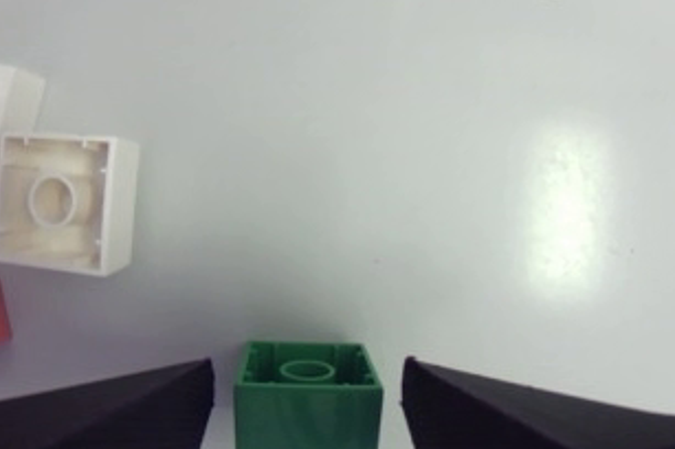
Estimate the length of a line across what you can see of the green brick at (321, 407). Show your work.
Actual span ≈ 3.4 cm
Edge pixels: (234, 407), (381, 407)
Apparent span = 381 - 234 = 147 px
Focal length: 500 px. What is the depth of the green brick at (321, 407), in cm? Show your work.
Depth = focal length · actual span / apparent span = 500 · 3.4 / 147 = 11.6 cm
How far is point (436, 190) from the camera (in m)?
0.129
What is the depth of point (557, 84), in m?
0.127
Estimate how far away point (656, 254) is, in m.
0.134
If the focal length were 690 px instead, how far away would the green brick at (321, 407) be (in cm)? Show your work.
Depth = focal length · actual span / apparent span = 690 · 3.4 / 147 = 16.0 cm
